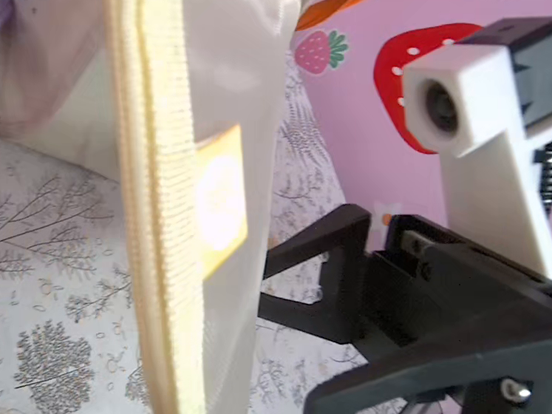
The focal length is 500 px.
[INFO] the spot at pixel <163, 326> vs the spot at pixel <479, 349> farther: the spot at pixel <479, 349>
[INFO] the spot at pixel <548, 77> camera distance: 18.2 centimeters
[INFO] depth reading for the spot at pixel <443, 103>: 18.5 centimeters
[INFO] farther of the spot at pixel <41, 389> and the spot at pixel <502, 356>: the spot at pixel <41, 389>
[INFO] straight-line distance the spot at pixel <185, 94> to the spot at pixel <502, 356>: 12.9 centimeters
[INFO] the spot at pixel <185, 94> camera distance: 7.6 centimeters
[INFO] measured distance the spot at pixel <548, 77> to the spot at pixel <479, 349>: 8.8 centimeters
